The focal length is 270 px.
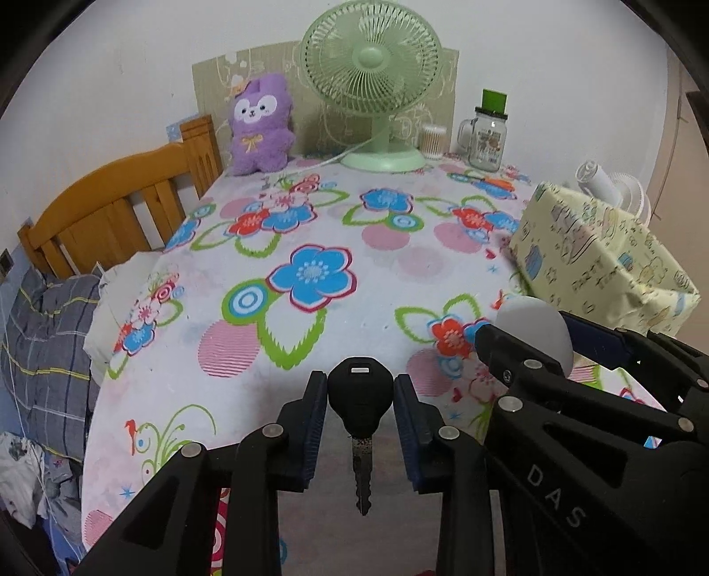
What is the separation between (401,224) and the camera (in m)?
0.315

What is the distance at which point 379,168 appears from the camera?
44.0 centimetres

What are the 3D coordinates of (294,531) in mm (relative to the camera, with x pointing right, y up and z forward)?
(-35, -125, 113)

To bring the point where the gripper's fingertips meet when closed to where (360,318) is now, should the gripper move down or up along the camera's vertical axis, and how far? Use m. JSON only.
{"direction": "up", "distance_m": 0.028}

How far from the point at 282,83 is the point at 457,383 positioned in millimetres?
593

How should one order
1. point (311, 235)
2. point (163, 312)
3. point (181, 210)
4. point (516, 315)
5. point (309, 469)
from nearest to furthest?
point (309, 469), point (516, 315), point (163, 312), point (311, 235), point (181, 210)

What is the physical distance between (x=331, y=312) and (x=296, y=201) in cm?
22.3

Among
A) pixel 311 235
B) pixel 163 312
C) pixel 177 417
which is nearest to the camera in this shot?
pixel 177 417

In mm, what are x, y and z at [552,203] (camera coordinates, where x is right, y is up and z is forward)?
(172, 94, 182)

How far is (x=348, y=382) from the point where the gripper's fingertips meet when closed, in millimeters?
10

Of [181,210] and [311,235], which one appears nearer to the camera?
[311,235]

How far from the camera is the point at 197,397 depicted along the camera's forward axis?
169 millimetres

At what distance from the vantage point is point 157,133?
41.3 centimetres

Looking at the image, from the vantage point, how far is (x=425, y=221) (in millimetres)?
321

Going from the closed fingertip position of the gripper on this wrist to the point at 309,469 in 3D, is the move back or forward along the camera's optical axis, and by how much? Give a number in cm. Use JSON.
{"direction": "back", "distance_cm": 5.8}

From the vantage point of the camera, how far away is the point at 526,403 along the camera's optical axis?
0.060m

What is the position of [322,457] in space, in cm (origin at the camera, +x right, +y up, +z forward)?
(-2.1, -8.8, 14.6)

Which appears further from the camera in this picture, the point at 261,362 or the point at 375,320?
the point at 375,320

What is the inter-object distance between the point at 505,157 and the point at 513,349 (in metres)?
0.740

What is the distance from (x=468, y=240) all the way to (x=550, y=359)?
0.243m

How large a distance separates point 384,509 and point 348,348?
0.379 feet

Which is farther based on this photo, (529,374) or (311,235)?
(311,235)

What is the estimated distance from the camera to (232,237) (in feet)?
1.010

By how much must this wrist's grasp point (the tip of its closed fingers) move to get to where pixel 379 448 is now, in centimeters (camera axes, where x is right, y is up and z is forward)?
(1.4, -4.9, 1.9)

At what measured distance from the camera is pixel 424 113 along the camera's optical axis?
0.502m

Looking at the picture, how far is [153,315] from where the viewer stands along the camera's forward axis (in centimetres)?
22.2

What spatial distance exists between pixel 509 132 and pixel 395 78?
1.461ft
